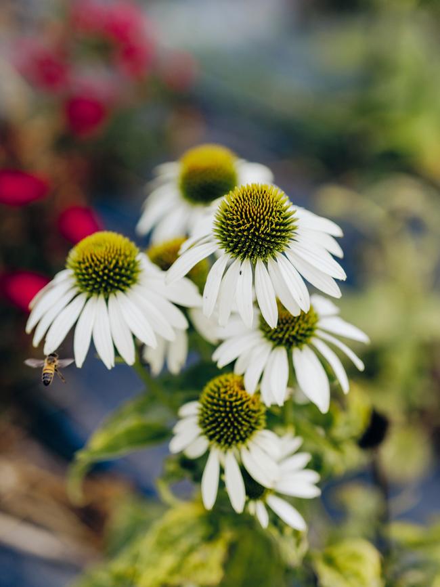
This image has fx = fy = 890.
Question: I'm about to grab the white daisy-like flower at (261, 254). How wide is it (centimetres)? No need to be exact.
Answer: 7 centimetres

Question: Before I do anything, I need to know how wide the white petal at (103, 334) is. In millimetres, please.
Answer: 8 millimetres

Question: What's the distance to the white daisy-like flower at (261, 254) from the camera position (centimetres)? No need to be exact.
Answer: 36 centimetres

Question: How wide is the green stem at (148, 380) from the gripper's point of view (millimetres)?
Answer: 5 millimetres

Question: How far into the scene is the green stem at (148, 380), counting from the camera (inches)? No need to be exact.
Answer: 16 inches

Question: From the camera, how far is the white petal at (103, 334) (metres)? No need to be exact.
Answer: 0.37 metres

